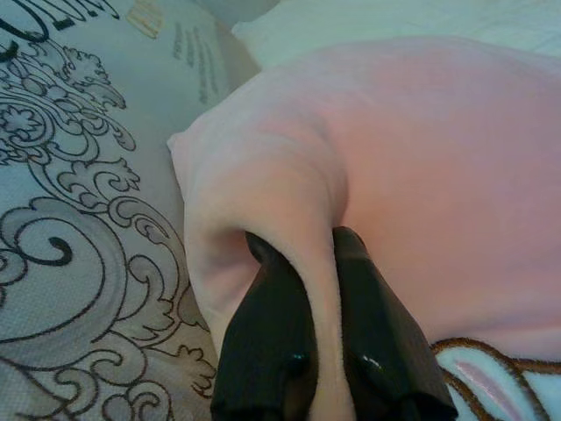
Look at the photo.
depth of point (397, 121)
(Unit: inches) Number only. 5.1
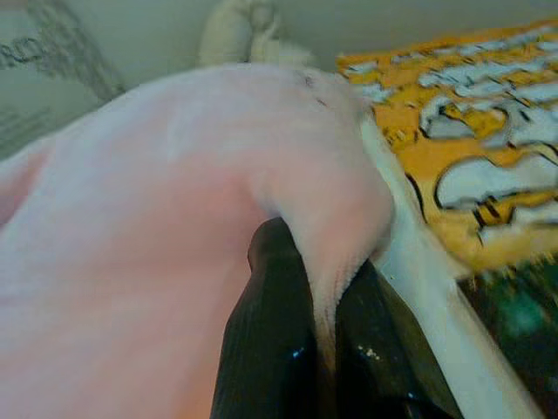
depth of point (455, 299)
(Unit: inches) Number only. 11.7
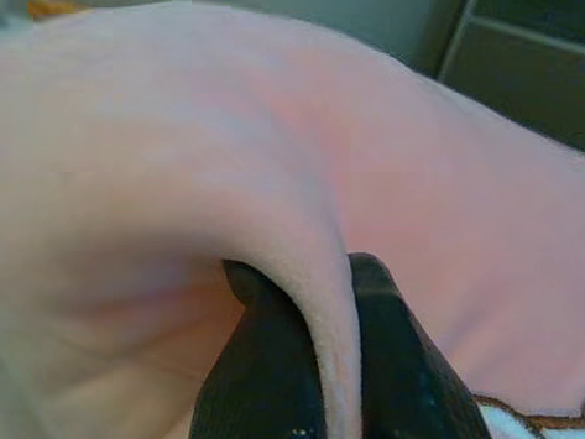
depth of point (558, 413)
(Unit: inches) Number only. 5.1
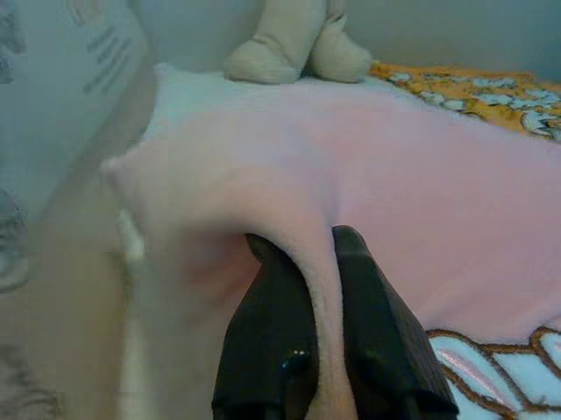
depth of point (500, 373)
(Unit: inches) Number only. 4.1
